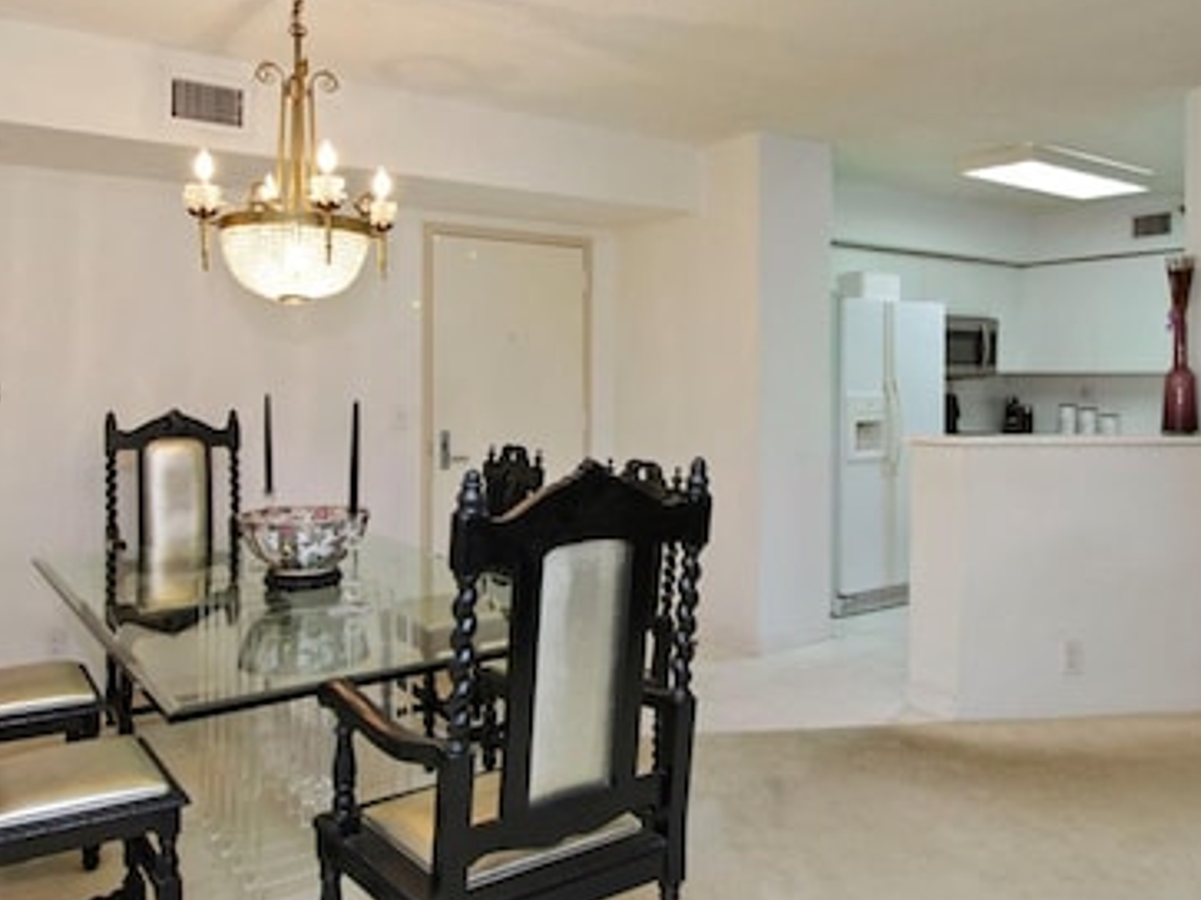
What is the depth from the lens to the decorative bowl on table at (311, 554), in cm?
308.4
